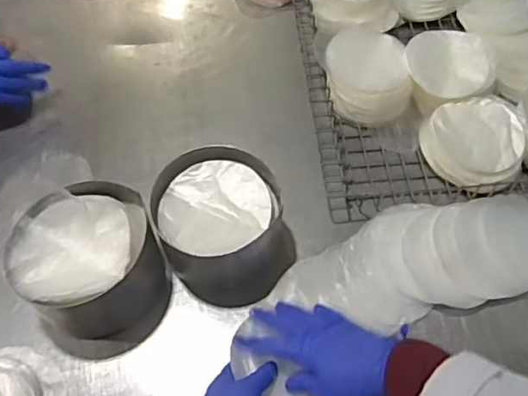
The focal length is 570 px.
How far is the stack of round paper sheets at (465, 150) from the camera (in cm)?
78.6
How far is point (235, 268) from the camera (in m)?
0.62
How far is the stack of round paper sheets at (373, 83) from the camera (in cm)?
84.2
